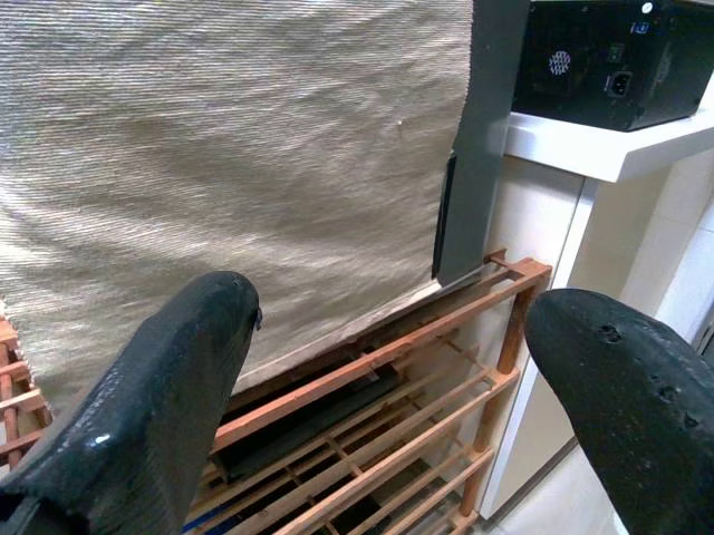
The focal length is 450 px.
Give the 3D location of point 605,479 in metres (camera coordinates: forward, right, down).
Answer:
(0.078, 0.043, 0.038)

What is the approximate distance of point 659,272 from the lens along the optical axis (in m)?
0.851

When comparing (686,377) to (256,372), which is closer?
(686,377)

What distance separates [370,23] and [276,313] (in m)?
0.199

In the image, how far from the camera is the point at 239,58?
0.775ft

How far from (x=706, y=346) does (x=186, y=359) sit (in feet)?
4.015

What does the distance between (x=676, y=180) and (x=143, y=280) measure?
744 millimetres

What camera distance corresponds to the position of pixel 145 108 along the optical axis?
221 millimetres

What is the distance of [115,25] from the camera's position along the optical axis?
0.201m

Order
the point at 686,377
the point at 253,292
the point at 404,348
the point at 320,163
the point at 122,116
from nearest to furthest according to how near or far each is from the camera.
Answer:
the point at 686,377, the point at 253,292, the point at 122,116, the point at 320,163, the point at 404,348

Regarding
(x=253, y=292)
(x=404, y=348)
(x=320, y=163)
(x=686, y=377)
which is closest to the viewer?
(x=686, y=377)

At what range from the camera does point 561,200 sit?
53.3 cm

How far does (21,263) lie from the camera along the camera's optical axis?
0.726 feet

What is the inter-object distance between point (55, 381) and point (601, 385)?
268 mm

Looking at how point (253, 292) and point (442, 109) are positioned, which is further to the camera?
point (442, 109)

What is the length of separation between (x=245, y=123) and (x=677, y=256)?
93.6 cm

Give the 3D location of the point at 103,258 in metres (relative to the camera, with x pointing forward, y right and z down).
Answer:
(0.236, -0.134, -0.001)

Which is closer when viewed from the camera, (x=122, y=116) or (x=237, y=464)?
(x=122, y=116)

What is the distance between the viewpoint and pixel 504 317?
629 millimetres

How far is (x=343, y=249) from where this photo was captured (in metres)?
0.339

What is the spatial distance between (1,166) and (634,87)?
594 mm

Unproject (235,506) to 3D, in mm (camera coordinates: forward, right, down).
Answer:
(466, -126, 256)

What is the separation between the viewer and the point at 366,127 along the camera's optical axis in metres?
0.305
